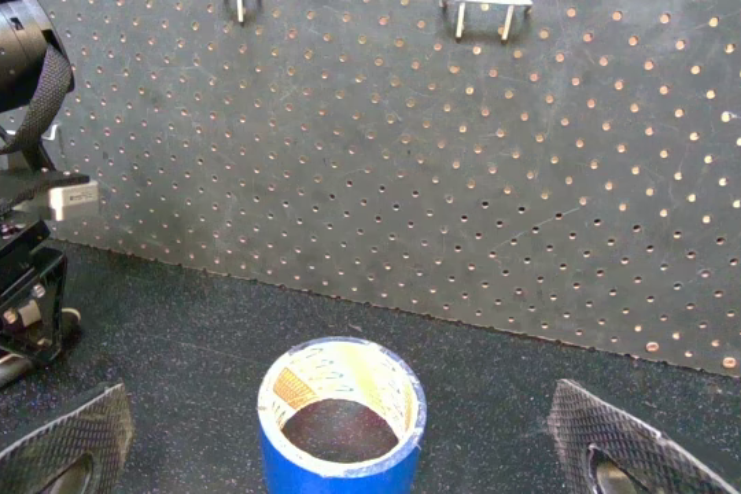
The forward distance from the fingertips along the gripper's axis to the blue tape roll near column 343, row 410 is 0.134 m.
